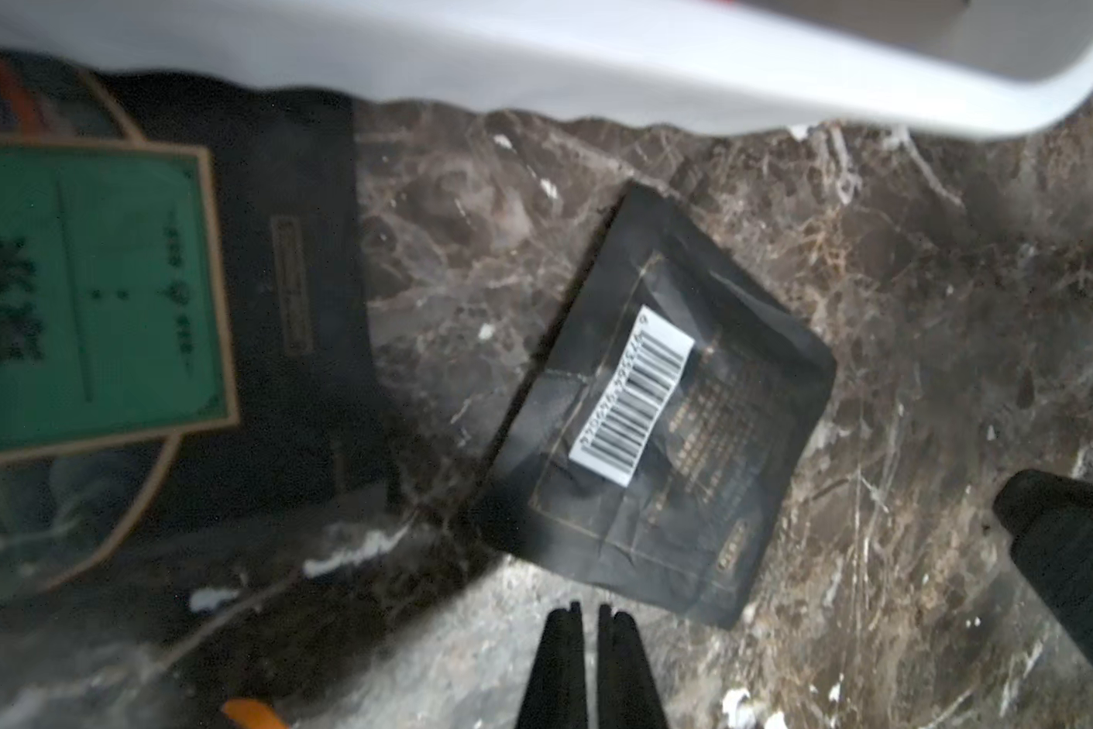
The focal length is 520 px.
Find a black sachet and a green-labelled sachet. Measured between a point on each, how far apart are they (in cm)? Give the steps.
Black sachet: pixel (651, 405), depth ≈ 12.1 cm
Green-labelled sachet: pixel (51, 300), depth ≈ 6.5 cm
Gap in the image plane ≈ 8.2 cm
Depth gap = 12.1 - 6.5 = 5.6 cm
Total distance = √(gap in the image plane² + depth gap²) = √(8.2² + 5.6²) = 9.9 cm
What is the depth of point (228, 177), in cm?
7.6
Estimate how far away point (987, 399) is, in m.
0.207
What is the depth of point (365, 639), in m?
0.097
